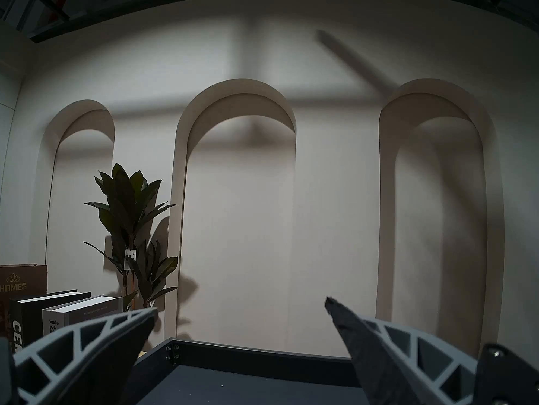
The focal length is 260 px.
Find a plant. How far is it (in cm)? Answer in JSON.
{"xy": [150, 269], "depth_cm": 165.2}
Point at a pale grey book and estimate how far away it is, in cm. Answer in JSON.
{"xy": [59, 316], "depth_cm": 36.9}
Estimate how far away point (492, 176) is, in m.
1.422
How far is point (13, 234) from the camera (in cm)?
197.3
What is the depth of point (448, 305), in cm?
153.2
